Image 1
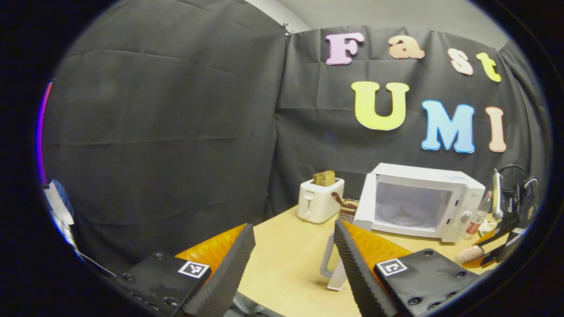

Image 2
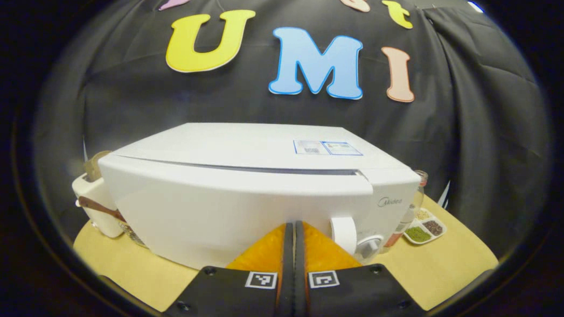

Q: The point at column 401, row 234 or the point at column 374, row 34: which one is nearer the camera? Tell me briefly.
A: Closer: the point at column 401, row 234
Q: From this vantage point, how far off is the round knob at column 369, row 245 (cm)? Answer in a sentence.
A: The round knob at column 369, row 245 sits about 18.8cm away.
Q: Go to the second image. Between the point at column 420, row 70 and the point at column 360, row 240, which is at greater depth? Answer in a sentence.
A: The more distant is the point at column 420, row 70.
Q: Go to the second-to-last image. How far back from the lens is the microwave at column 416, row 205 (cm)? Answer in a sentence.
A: I'd say 50.1cm.
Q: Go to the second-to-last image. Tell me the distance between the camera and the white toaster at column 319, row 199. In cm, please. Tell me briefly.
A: 64.8cm from the camera.
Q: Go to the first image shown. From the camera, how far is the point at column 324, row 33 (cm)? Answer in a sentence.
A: The camera is 101.4cm from the point at column 324, row 33.
